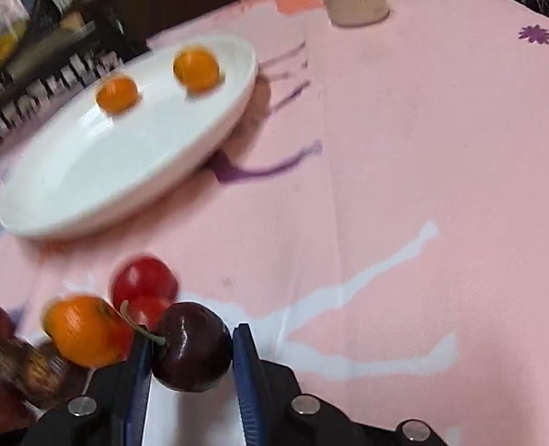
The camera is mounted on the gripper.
Measure the straight-line distance from the point at <273, 424> to the point at <278, 208>.
Options: 6.5 centimetres | 12.9 centimetres
12.9 centimetres
distance camera the point at <278, 208>
Options: 8.9 centimetres | 19.2 centimetres
19.2 centimetres
i need the depth for the point at <41, 110>
Options: 466.0 centimetres | 97.3 centimetres | 213.0 centimetres | 44.5 centimetres
44.5 centimetres
